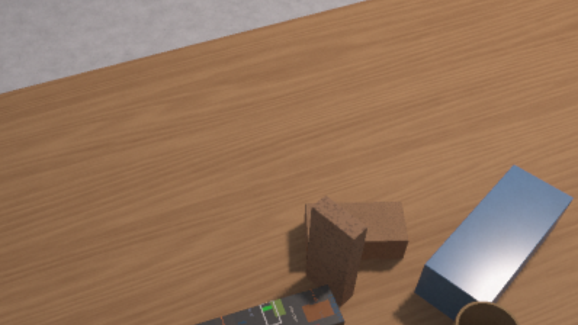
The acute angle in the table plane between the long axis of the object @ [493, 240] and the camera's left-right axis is 49°.
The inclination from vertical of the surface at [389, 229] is 90°.
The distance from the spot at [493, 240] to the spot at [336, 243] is 24 cm.
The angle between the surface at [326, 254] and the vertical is 0°.
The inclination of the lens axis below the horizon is 49°.
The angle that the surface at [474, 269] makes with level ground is 0°.
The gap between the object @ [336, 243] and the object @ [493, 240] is 9 cm.
